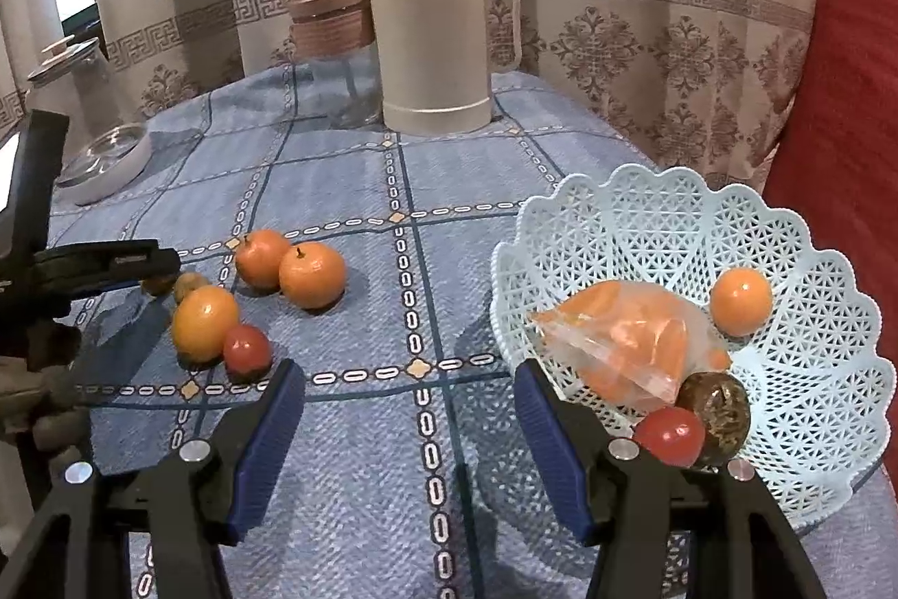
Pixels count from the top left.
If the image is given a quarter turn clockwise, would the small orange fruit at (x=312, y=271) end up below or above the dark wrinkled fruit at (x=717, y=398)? Above.
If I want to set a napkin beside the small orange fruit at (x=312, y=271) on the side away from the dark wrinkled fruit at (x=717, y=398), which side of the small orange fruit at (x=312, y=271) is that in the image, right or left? Left.
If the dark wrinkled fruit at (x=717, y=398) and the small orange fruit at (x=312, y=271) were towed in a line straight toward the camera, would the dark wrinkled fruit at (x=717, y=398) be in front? Yes.
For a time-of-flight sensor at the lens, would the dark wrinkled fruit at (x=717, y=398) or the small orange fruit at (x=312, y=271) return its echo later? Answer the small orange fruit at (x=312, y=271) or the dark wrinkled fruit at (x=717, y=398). The small orange fruit.
